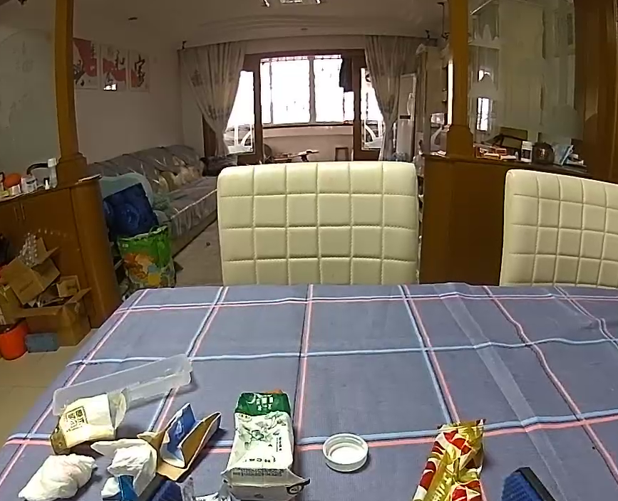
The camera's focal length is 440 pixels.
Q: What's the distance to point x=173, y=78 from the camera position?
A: About 550.3cm
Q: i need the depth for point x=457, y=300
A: About 67.7cm
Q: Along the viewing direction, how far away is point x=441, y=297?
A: About 69.4cm
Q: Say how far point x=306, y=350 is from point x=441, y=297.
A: About 27.0cm
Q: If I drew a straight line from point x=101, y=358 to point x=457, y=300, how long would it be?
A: About 54.8cm
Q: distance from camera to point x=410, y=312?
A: About 64.6cm
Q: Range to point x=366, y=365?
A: About 50.7cm
